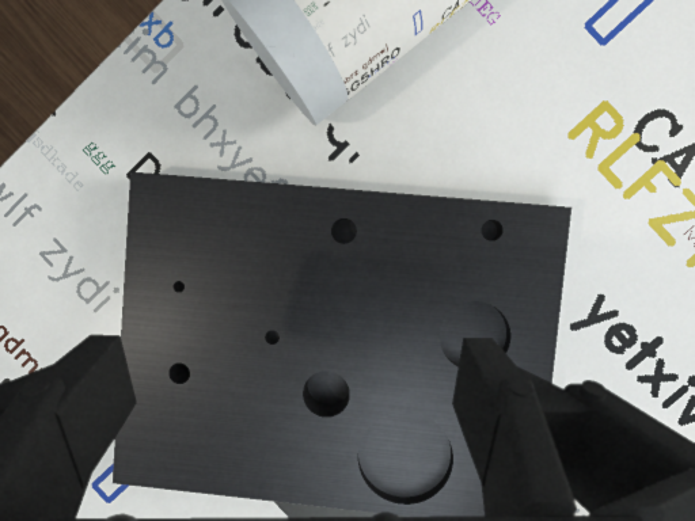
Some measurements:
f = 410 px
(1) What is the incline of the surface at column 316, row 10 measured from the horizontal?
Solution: approximately 18 degrees
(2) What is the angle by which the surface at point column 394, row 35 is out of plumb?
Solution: approximately 24 degrees
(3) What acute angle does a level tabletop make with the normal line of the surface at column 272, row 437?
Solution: approximately 90 degrees
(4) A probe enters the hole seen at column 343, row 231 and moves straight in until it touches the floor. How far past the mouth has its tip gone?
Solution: approximately 0.01m
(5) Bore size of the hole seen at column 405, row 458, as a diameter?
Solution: approximately 0.04m
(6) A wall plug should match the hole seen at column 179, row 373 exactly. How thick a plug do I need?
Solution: approximately 0.01m
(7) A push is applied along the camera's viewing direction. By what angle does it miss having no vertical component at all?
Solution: approximately 86 degrees
